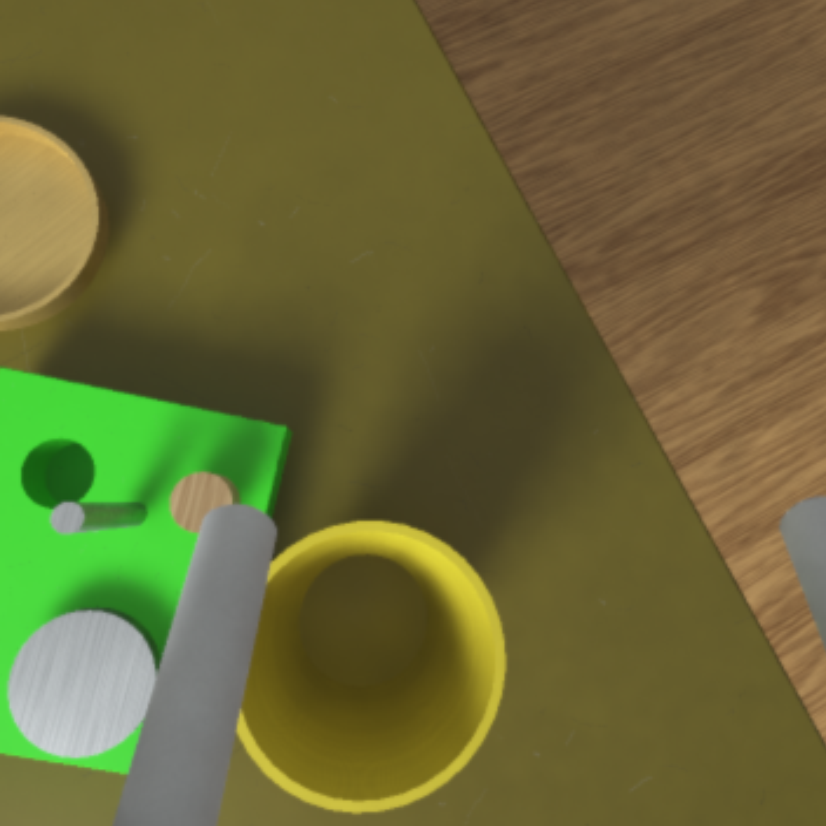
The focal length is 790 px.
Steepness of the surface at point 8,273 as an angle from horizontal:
0 degrees
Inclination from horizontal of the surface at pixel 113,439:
0 degrees
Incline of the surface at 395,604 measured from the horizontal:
0 degrees
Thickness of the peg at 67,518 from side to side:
9 mm
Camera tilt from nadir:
8 degrees
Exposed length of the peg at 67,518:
68 mm
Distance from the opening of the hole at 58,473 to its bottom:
23 mm
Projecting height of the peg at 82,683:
9 mm
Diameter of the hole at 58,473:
25 mm
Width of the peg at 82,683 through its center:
47 mm
